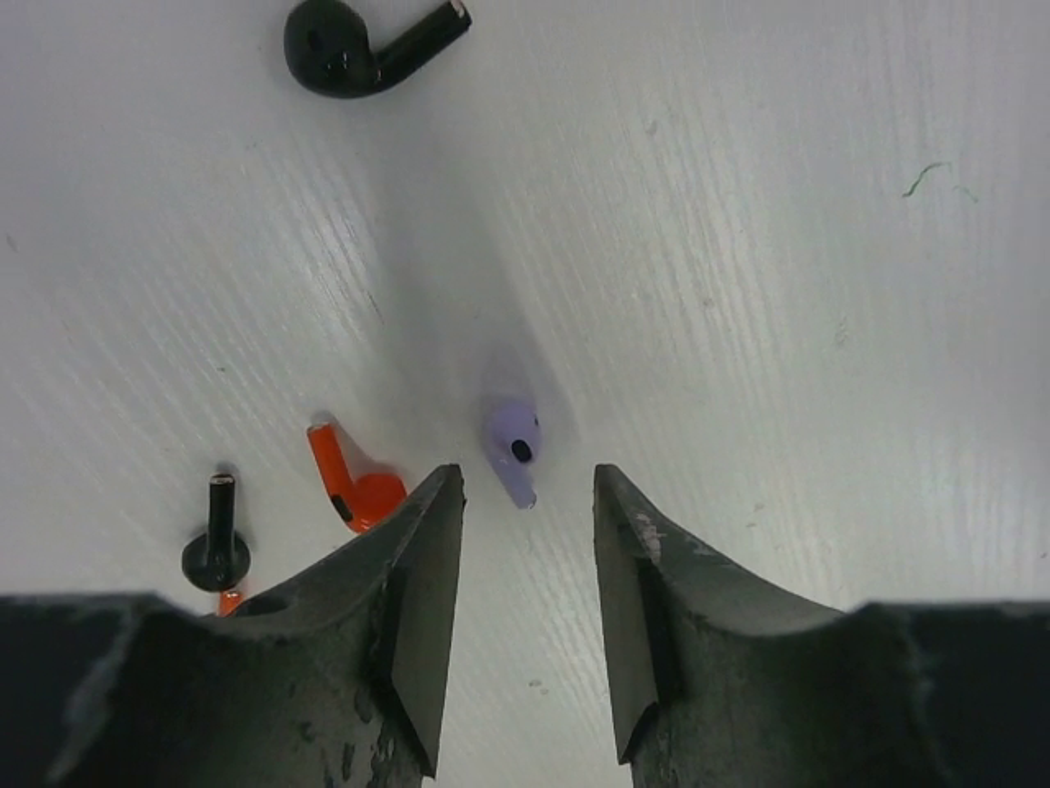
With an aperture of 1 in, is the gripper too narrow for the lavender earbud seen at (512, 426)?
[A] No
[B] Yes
A
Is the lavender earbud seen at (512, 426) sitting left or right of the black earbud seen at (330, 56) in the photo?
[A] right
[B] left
A
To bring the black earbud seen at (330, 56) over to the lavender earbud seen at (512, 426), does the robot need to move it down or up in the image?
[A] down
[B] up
A
